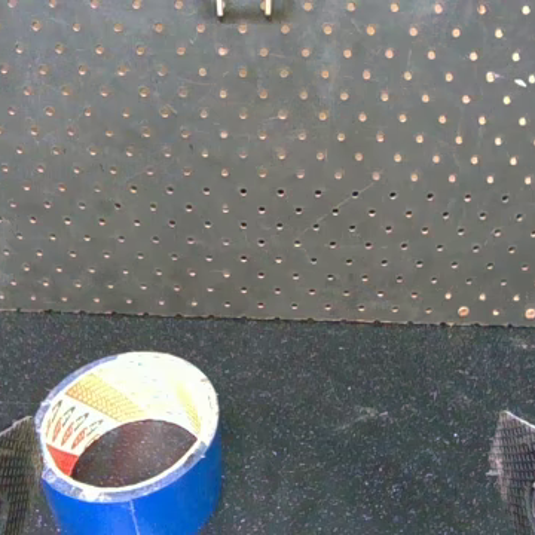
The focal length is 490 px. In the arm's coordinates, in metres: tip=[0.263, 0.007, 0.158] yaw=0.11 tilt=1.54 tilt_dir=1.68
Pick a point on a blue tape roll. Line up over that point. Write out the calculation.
Blue tape roll: pixel (133, 448)
Going straight down, the gripper lands: below the picture
Gap right in the picture ≈ -0.077 m
Gap up in the picture ≈ 0.117 m
Picture right, in the arm's axes = (cos(yaw), sin(yaw)) = (cos(0.11), sin(0.11)) = (0.994, 0.110)
Picture up, in the arm's axes = (-sin(yaw), cos(yaw)) = (-0.110, 0.994)
Move = gap right × picture right + gap up × picture up = -0.077 × (0.994, 0.110) + 0.117 × (-0.110, 0.994) = (-0.089, 0.108) m
New position = tip + move = (0.263, 0.007) + (-0.089, 0.108) = (0.174, 0.115) m
Distance to move = √((-0.089)² + 0.108²) = 0.140 m
Lined up before moving (within 0.02 m)? 0.140 ≥ 0.02, so no
